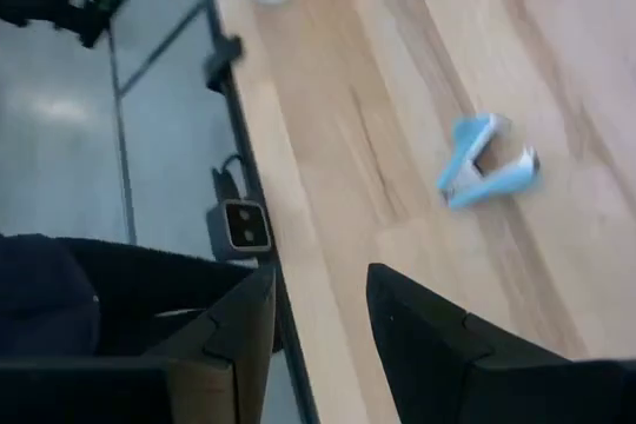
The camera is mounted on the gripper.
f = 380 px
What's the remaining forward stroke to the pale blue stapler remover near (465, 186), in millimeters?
119 mm

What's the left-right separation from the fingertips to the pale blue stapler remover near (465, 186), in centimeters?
right: 9.7 cm

